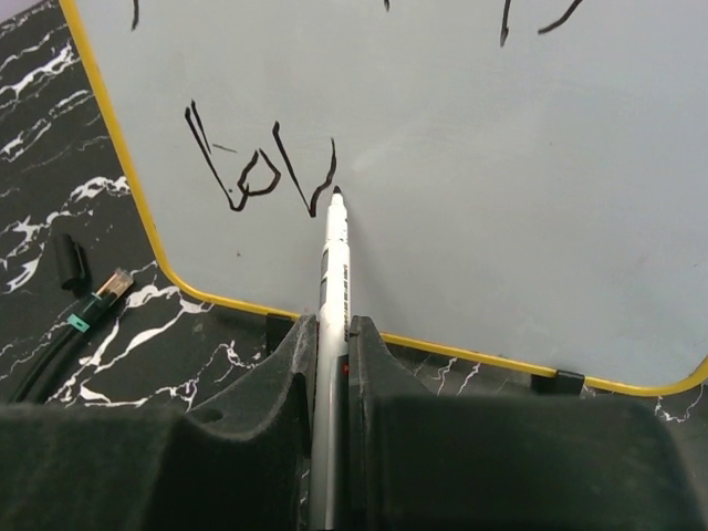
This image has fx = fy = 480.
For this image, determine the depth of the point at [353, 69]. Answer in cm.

The point at [353, 69] has a depth from the camera of 16.6 centimetres.

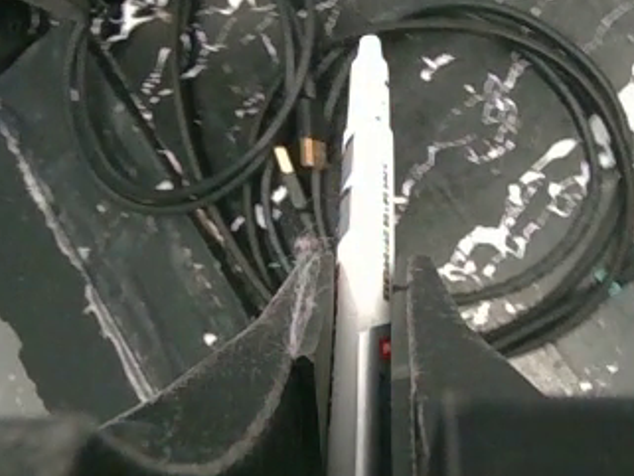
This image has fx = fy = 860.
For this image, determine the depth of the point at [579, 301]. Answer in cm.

The point at [579, 301] has a depth from the camera of 33.6 centimetres.

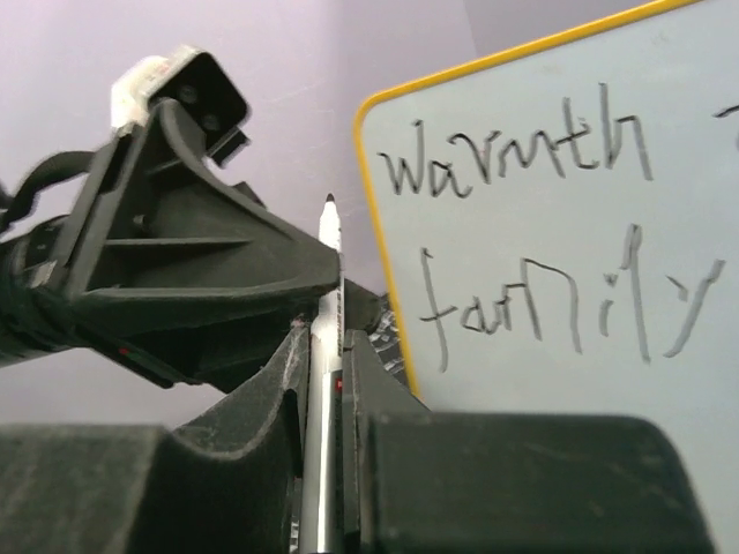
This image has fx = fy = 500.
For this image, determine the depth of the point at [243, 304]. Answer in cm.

The point at [243, 304] has a depth from the camera of 14.6 centimetres.

